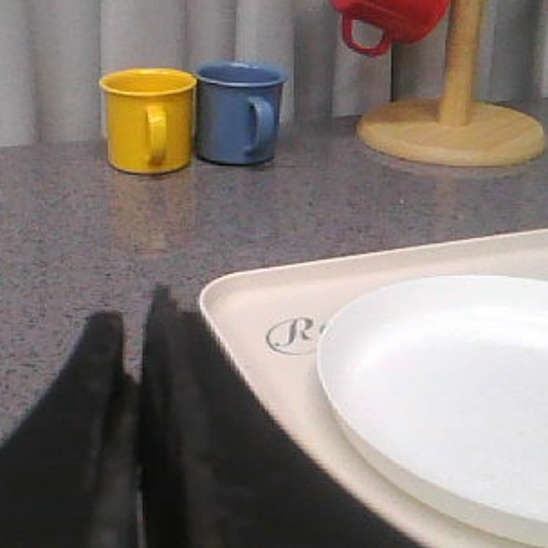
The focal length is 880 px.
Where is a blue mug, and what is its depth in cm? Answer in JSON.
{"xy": [238, 94], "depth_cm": 68.5}
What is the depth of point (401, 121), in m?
0.776
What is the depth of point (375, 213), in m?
0.615
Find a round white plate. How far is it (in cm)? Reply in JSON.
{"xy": [547, 411], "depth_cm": 39.2}
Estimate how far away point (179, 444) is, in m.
0.086
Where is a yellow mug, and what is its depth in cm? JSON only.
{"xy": [150, 100], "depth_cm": 66.5}
